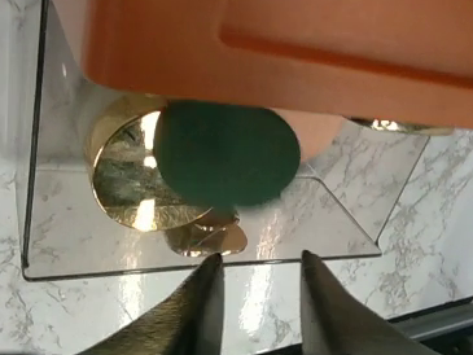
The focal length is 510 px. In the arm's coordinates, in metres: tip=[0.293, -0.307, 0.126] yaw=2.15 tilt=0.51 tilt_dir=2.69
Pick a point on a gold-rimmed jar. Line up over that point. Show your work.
Gold-rimmed jar: pixel (127, 166)
Where the gripper would land: (155, 110)
Offset right in the picture ~ -0.024 m
Offset up in the picture ~ 0.006 m (measured in the arm's xy plane; from this camera angle, the point appears below the landing spot)
Picture right, in the arm's axes = (cos(yaw), sin(yaw)) = (cos(2.15), sin(2.15)) = (-0.547, 0.837)
Picture up, in the arm's axes = (-sin(yaw), cos(yaw)) = (-0.837, -0.547)
Move = offset right * picture right + offset up * picture up = -0.024 * (-0.547, 0.837) + 0.006 * (-0.837, -0.547) = (0.008, -0.023) m
Goal = tip + move = (0.293, -0.307) + (0.008, -0.023) = (0.301, -0.330) m
Distance to move = sqrt(0.008**2 + (-0.023)**2) = 0.024 m
Lined up to begin with (within 0.02 m)? 0.024 >= 0.02, so no
